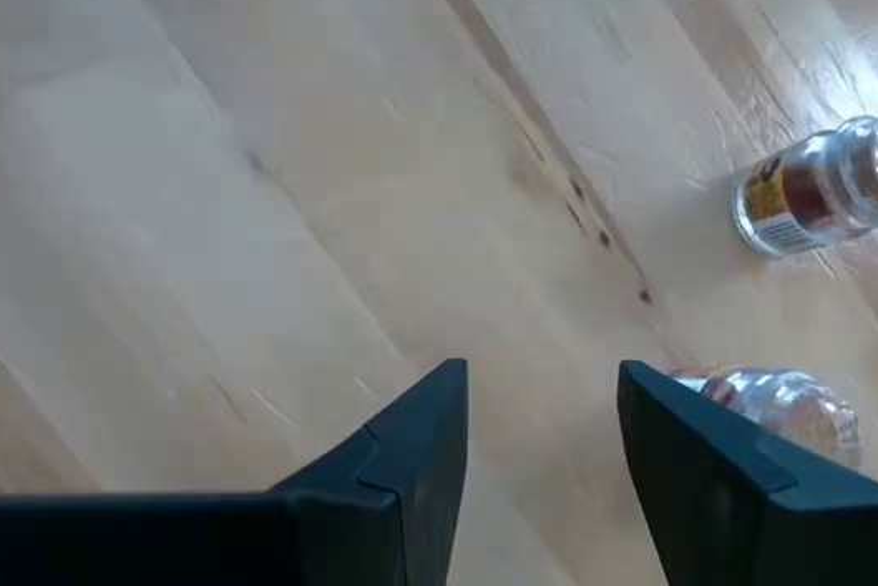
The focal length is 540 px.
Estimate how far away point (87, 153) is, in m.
0.155
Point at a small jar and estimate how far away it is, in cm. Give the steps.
Pixel: (842, 186)
Endpoints: (818, 132), (849, 238)
Size in the image = sqrt((849 - 818)^2 + (238 - 132)^2) = 110 px
Physical size: about 3.9 cm
Distance = focal length * physical size / size in the image = 540 * 3.9 / 110 = 19.1 cm
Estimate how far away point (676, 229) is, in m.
0.213
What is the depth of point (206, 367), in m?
0.156
